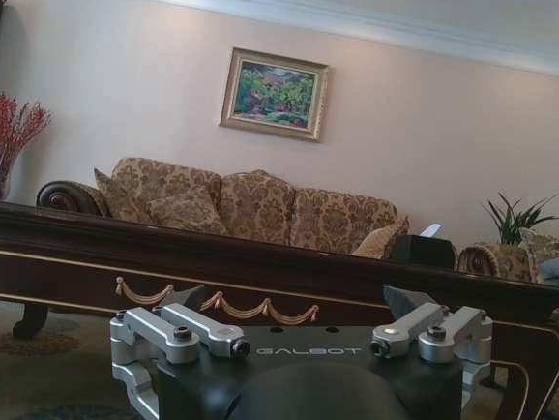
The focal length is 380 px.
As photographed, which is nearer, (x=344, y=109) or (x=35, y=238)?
(x=35, y=238)

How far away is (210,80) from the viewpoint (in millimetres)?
2961

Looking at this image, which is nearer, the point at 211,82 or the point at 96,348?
the point at 96,348

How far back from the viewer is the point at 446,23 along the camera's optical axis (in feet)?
10.100

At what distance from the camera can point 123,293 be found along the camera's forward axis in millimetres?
820

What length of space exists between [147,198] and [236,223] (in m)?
0.611

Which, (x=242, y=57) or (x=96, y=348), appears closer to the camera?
(x=96, y=348)

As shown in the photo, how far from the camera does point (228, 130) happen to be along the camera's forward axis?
9.652ft

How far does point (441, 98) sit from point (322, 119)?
1.019 metres

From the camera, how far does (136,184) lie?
99.83 inches

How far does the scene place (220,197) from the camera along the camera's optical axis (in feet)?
8.602

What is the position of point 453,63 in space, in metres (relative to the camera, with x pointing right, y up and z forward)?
(1.449, 1.226, 3.139)

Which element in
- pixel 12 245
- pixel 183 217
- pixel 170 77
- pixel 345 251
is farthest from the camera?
pixel 170 77

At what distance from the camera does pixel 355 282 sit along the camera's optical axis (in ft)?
2.800

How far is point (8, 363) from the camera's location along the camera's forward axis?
1192 millimetres

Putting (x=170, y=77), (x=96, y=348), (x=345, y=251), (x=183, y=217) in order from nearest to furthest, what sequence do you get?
(x=96, y=348) → (x=183, y=217) → (x=345, y=251) → (x=170, y=77)

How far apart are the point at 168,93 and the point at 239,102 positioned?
55.2 centimetres

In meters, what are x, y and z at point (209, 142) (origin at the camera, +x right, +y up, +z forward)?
(-0.544, 0.520, 2.921)

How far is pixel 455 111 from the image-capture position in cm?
310.1

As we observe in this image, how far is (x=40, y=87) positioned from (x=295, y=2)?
210.9 centimetres

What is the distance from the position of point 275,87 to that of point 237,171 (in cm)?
74.0

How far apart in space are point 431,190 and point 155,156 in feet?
7.168

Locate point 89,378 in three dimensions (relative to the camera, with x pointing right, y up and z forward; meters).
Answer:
(-0.594, -0.528, 1.170)
